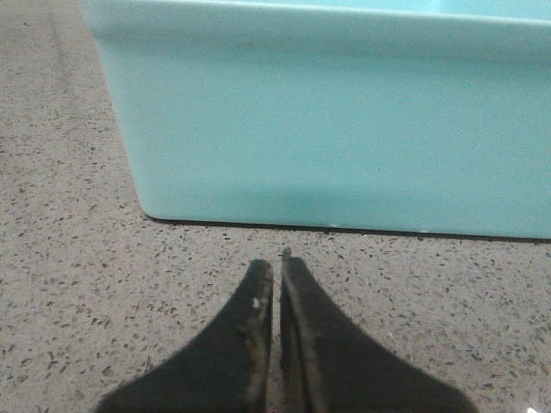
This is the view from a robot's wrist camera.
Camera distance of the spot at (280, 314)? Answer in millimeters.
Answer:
107 mm.
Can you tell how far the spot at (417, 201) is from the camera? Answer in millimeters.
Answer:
190 mm.
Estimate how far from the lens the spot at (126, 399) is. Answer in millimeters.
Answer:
50 mm.
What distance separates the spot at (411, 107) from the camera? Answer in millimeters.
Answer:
160 mm.
